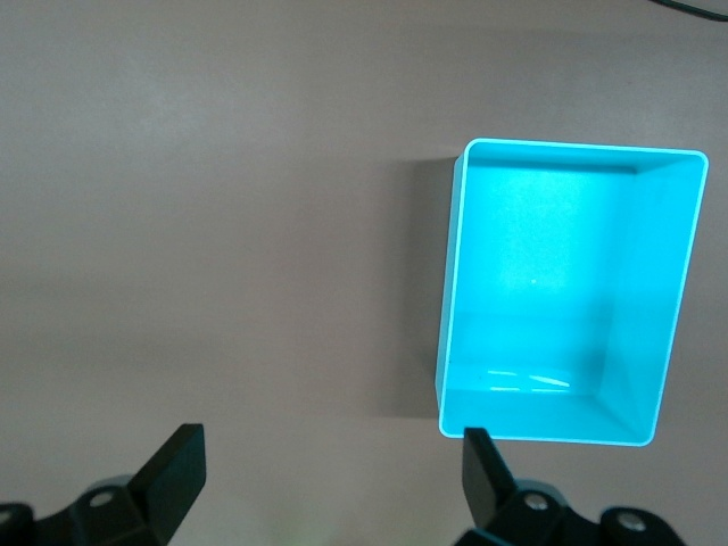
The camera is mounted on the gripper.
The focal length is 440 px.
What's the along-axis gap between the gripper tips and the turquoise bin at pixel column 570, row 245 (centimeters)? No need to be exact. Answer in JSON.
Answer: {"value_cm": 34}
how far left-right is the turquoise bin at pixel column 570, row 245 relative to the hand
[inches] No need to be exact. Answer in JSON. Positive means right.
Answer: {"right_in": 10}
